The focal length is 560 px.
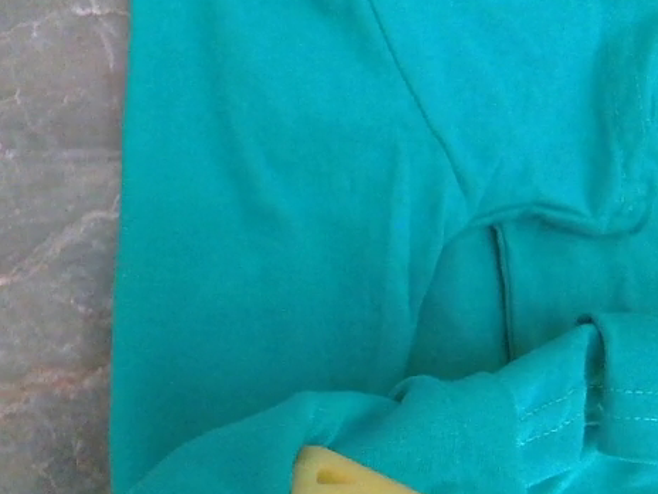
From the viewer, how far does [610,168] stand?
18.8 cm

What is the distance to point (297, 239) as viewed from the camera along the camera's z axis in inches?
6.04

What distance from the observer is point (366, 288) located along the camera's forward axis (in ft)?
0.521

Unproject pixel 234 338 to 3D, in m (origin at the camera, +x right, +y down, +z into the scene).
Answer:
(-0.025, 0.025, 0.147)

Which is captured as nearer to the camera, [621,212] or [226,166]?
[226,166]

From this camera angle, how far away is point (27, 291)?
137mm

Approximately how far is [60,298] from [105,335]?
0.015m

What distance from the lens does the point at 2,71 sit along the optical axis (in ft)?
0.452

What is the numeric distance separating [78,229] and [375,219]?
0.266 feet

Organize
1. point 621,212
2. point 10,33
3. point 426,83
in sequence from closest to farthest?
point 10,33, point 426,83, point 621,212

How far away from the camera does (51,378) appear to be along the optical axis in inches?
5.45

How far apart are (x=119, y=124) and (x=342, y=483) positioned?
11.2 cm

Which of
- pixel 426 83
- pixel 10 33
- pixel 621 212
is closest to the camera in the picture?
pixel 10 33

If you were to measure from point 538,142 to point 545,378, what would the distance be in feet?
0.252

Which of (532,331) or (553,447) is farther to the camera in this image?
(532,331)

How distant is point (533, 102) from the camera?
0.182 metres

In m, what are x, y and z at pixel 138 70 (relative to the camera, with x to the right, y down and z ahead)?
(-0.051, -0.047, 0.147)

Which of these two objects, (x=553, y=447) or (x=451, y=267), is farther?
(x=451, y=267)

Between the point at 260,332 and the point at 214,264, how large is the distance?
0.022 metres

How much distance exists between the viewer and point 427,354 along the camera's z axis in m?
0.166

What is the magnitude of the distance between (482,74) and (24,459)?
0.555 feet

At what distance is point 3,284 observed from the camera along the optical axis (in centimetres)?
13.6

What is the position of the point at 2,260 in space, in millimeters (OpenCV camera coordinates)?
(-84, 3, 136)
